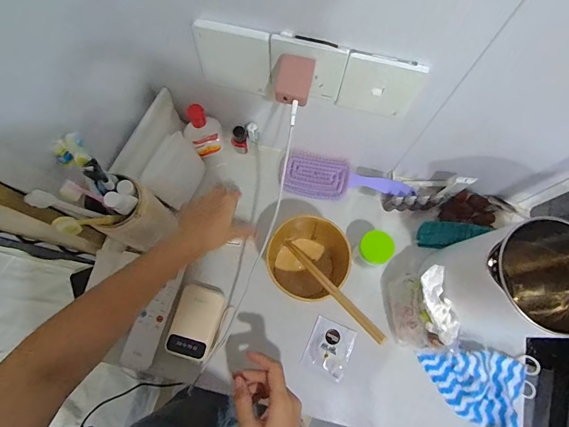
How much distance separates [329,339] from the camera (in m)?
0.53

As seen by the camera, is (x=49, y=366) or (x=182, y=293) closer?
(x=49, y=366)

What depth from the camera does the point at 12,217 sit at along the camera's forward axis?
1114mm

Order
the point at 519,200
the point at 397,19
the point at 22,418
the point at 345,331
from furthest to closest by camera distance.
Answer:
the point at 519,200 > the point at 345,331 > the point at 397,19 > the point at 22,418

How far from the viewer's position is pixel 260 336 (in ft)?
1.74

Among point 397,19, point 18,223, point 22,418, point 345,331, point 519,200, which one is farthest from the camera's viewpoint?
point 18,223

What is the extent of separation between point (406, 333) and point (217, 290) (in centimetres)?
28.6

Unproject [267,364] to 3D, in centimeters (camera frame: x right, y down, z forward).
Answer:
(-2.0, 17.6, 40.3)

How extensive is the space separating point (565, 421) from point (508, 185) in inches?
41.56

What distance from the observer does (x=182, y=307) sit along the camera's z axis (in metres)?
0.52

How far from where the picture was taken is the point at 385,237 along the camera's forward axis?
1.673ft

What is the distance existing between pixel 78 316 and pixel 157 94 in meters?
0.32

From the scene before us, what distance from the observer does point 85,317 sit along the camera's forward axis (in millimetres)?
354

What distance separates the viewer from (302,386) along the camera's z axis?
20.00 inches

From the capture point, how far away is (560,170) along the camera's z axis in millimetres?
485

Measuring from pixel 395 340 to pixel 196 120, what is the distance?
0.45 meters

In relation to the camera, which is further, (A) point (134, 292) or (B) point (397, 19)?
(B) point (397, 19)

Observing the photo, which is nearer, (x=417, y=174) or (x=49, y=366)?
(x=49, y=366)

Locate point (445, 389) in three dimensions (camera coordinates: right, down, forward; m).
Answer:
(0.236, 0.259, 0.511)

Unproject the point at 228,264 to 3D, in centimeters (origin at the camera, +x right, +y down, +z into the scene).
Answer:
(-9.1, 8.2, 56.0)

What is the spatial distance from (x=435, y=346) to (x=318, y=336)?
0.17 metres

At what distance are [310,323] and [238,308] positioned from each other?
114 mm

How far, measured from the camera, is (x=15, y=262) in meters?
0.93
